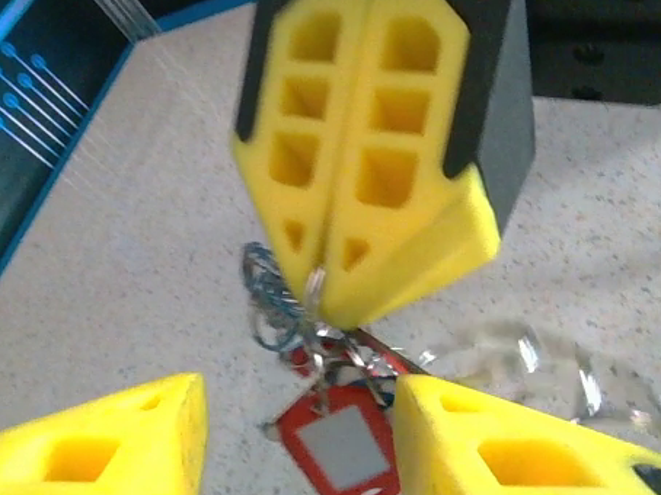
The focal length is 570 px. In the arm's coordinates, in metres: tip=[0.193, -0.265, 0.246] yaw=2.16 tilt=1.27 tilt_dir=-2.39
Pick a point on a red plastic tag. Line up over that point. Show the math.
Red plastic tag: pixel (341, 447)
Where the gripper would land: (371, 461)
Gap right in the picture ≈ -0.006 m
Gap up in the picture ≈ 0.003 m
Picture right, in the arm's axes = (cos(yaw), sin(yaw)) = (cos(2.16), sin(2.16)) = (-0.556, 0.831)
Picture up, in the arm's axes = (-sin(yaw), cos(yaw)) = (-0.831, -0.556)
Move = gap right * picture right + gap up * picture up = -0.006 * (-0.556, 0.831) + 0.003 * (-0.831, -0.556) = (0.001, -0.007) m
New position = tip + move = (0.193, -0.265) + (0.001, -0.007) = (0.194, -0.272) m
Distance to move = sqrt(0.001^2 + (-0.007)^2) = 0.007 m
Lined up before moving (within 0.02 m)? 0.007 < 0.02, so yes
